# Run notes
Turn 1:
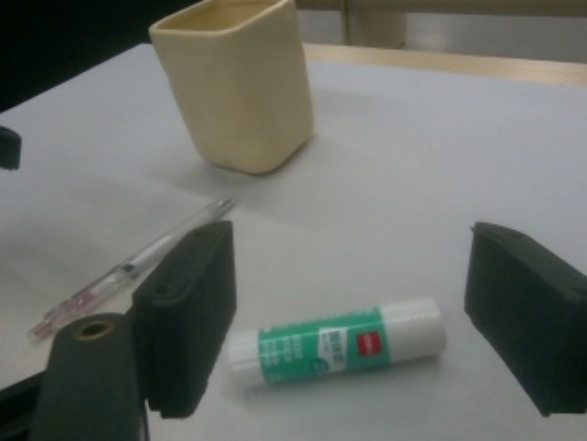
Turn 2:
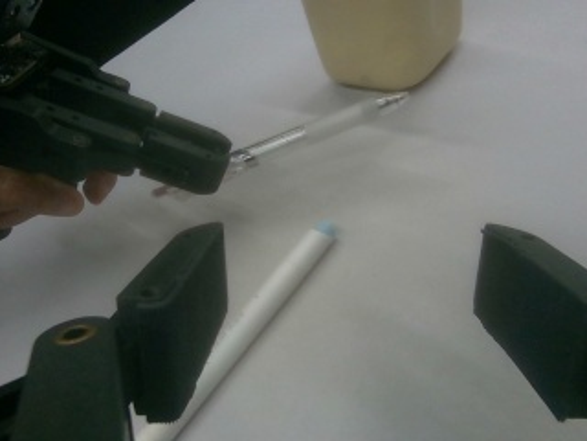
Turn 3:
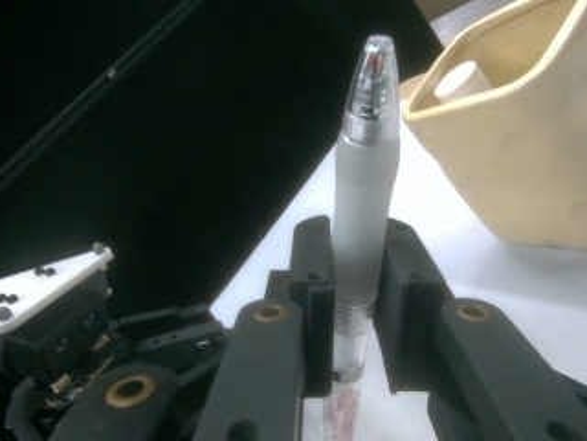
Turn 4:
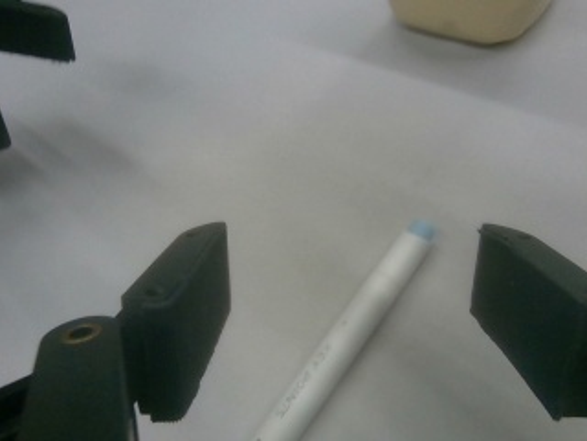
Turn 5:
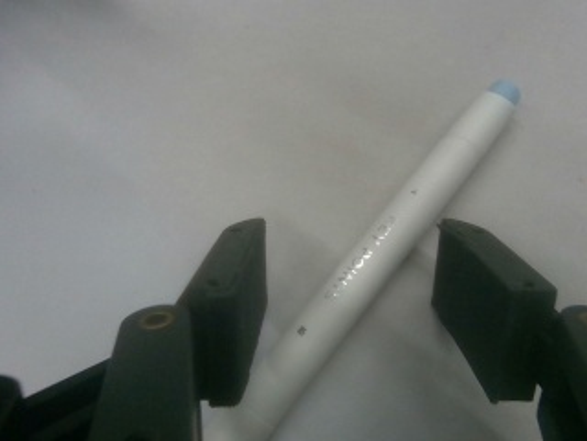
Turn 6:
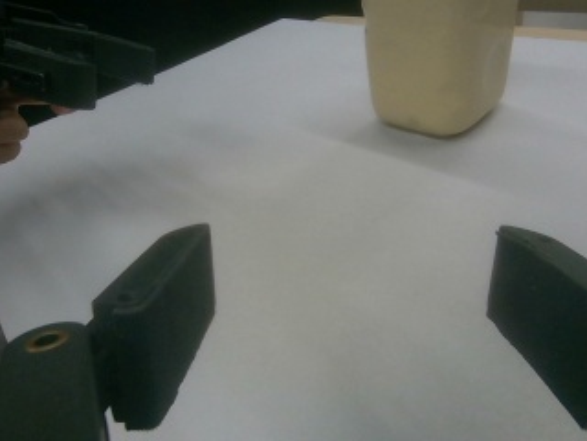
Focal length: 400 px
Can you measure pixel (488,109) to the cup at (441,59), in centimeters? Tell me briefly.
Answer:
Looks like 6.9 centimetres.
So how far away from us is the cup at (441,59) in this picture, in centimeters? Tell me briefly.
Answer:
24.5 centimetres or so.
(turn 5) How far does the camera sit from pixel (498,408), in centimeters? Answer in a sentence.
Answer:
That's 9.4 centimetres.
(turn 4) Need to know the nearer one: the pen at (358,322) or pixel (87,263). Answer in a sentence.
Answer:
The pen at (358,322) is closer.
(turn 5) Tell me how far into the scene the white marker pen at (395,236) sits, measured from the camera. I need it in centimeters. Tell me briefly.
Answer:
10.4 centimetres or so.
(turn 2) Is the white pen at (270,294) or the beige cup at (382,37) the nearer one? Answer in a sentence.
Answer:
The white pen is in front.
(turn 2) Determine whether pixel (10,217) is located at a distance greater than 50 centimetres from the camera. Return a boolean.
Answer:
false
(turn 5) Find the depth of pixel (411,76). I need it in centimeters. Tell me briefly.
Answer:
Approximately 14.0 centimetres.
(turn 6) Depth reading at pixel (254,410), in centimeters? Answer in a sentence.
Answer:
It's about 16.3 centimetres away.
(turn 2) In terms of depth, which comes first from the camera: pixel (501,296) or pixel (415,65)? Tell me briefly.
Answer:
Pixel (501,296).
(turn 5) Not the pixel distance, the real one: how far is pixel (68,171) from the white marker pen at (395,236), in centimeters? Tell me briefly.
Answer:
Looks like 11.3 centimetres.
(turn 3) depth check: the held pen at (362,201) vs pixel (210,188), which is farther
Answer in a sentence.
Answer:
Pixel (210,188) is further away.
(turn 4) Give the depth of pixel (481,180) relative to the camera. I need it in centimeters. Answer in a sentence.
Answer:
The depth is 17.0 centimetres.
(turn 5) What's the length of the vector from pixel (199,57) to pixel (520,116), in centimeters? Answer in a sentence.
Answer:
They're about 11.9 centimetres apart.
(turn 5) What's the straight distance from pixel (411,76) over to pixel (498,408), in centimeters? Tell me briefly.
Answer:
Roughly 10.8 centimetres.
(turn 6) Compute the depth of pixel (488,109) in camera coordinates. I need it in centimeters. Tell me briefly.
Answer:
Around 28.6 centimetres.
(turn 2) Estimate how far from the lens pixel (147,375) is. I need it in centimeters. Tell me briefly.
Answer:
Estimated at 6.9 centimetres.
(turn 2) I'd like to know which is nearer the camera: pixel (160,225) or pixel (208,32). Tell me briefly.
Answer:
Going with pixel (160,225).
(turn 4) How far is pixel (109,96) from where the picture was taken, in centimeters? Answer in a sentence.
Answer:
The camera is 27.1 centimetres from pixel (109,96).
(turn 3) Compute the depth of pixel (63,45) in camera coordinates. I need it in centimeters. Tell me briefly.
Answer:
Estimated at 110.6 centimetres.
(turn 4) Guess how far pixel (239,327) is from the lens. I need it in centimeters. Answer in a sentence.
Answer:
It's roughly 16.1 centimetres from the lens.
